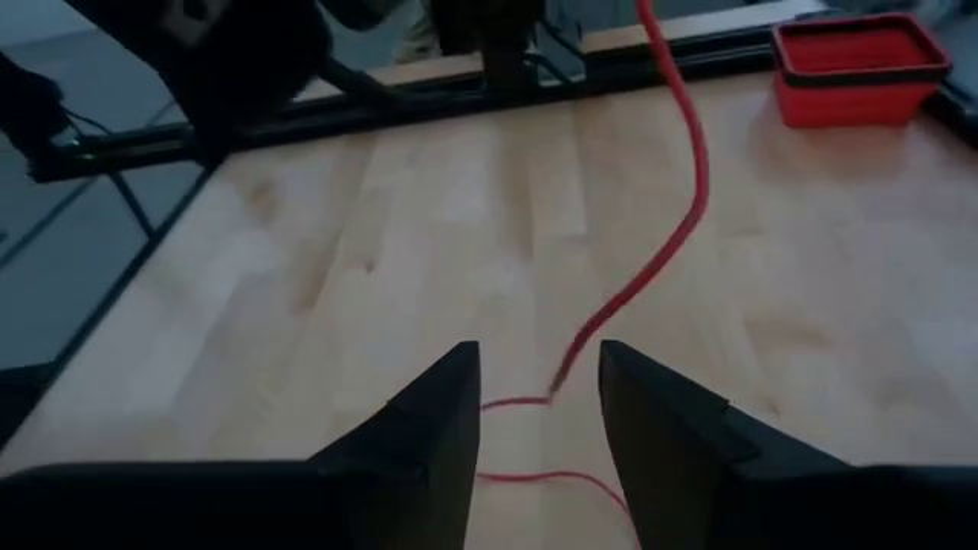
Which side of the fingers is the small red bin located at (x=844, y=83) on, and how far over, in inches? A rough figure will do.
11 in right
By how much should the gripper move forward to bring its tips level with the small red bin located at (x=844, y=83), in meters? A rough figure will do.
0.33 m
